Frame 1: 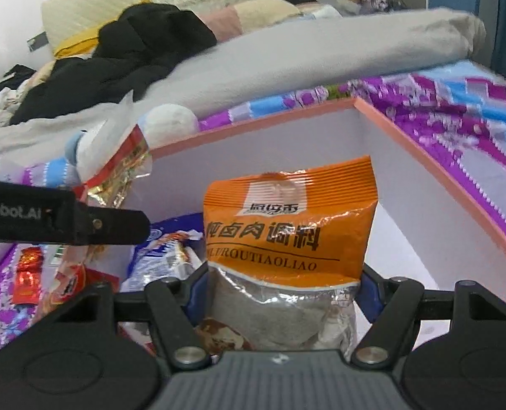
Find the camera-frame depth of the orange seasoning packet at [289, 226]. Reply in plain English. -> The orange seasoning packet at [289, 226] has a depth from the camera of 4.9 in.
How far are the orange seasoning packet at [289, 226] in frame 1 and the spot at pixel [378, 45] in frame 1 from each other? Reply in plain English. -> The segment joining the orange seasoning packet at [289, 226] in frame 1 and the spot at pixel [378, 45] in frame 1 has a length of 27.1 in.
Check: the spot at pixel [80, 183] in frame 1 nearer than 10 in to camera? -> Nope
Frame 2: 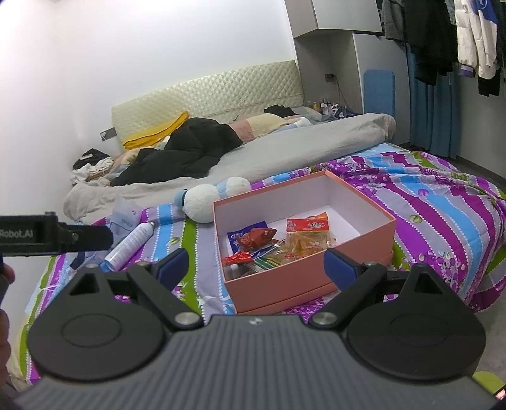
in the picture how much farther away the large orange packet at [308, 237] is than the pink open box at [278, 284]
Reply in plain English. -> Relative to the pink open box at [278, 284], the large orange packet at [308, 237] is further back by 5.4 in.
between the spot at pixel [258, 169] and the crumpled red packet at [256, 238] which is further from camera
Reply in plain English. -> Comparing the crumpled red packet at [256, 238] and the spot at pixel [258, 169], the more distant object is the spot at pixel [258, 169].
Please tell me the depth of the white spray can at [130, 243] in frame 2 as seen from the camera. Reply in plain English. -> The white spray can at [130, 243] in frame 2 lies at roughly 25.8 in from the camera.
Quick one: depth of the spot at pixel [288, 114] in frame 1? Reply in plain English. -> The distance from the camera to the spot at pixel [288, 114] in frame 1 is 13.9 in.
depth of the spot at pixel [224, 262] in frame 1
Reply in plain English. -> Relative to the camera, the spot at pixel [224, 262] in frame 1 sits at a depth of 5.1 in.
